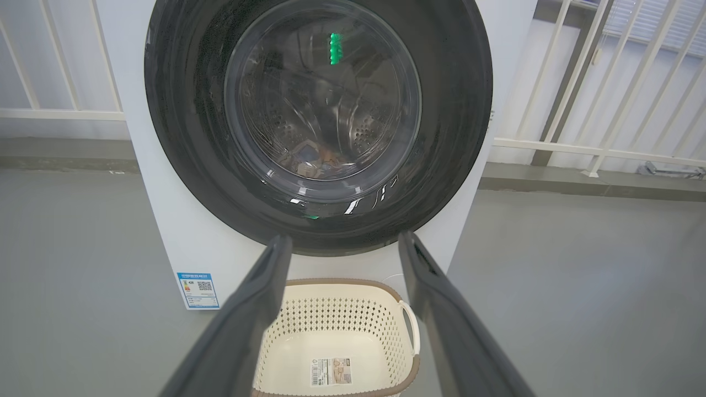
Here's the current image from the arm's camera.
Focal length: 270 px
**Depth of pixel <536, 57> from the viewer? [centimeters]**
118.3cm.

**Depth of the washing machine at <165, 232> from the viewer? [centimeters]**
46.8cm.

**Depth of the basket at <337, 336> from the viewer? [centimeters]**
55.7cm.

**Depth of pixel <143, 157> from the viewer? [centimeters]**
40.4cm.

